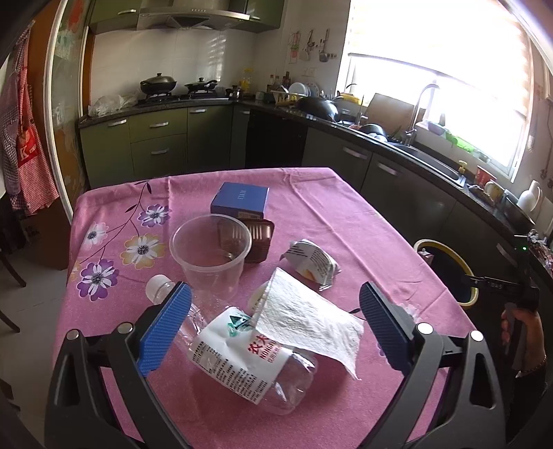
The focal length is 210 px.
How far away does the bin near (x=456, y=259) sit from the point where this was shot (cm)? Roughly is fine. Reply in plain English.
Measured from the camera, the bin near (x=456, y=259) is 44 centimetres away.

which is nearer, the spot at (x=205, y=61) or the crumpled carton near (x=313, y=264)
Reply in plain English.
Comparing how far the spot at (x=205, y=61) and the crumpled carton near (x=313, y=264) are from the camera, the nearer is the crumpled carton near (x=313, y=264).

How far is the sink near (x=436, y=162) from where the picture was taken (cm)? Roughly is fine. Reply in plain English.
The sink near (x=436, y=162) lies at roughly 86 centimetres from the camera.

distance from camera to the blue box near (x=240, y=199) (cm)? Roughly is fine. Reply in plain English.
In this image, the depth of the blue box near (x=240, y=199) is roughly 31 centimetres.

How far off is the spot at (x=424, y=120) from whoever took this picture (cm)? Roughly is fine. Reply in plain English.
The camera sees the spot at (x=424, y=120) at a depth of 95 centimetres.

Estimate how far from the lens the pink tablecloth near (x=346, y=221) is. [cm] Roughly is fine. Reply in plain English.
The distance between the lens and the pink tablecloth near (x=346, y=221) is 40 centimetres.

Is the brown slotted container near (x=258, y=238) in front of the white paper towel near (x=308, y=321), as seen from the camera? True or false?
False.

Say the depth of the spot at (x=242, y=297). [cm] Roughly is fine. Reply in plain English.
The distance between the camera and the spot at (x=242, y=297) comes out to 24 centimetres.

